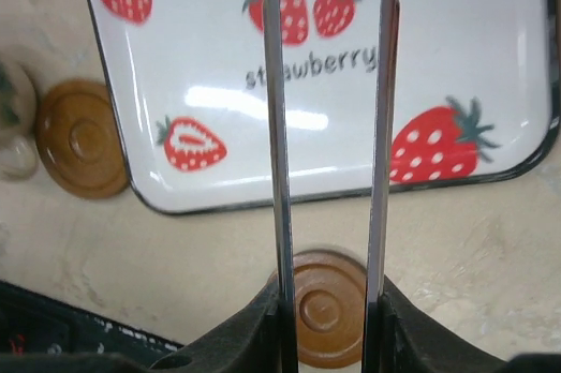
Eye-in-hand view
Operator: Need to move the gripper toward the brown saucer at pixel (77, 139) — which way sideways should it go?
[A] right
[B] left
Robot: [B] left
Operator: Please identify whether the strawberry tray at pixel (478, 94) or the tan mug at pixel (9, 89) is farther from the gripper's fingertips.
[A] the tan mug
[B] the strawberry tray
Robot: [A] the tan mug
